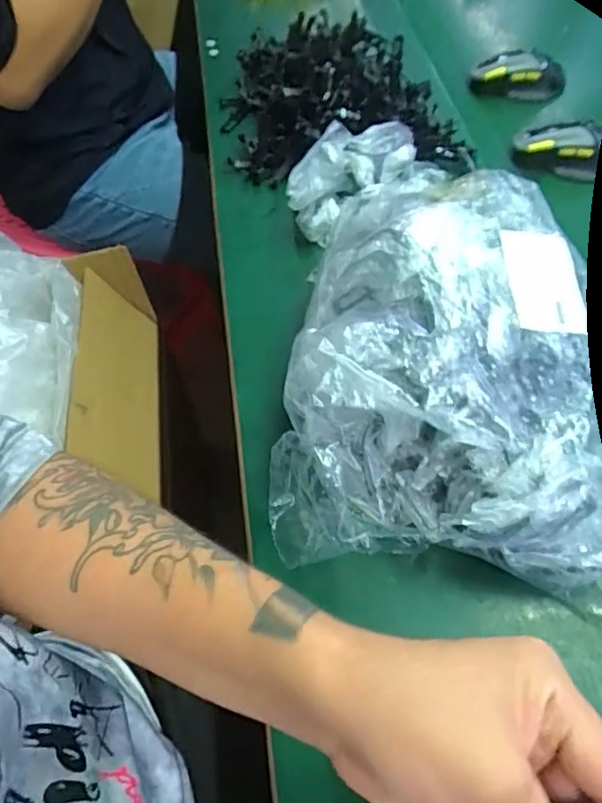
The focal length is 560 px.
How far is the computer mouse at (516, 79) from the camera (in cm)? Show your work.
Edges: (470, 73), (565, 84)
True size ≈ 11.1 cm
Size in pixels = √((565 - 470)² + (84 - 73)²) = 96 px
Depth = focal length · true size / size in pixels = 560 · 11.1 / 96 = 64.8 cm
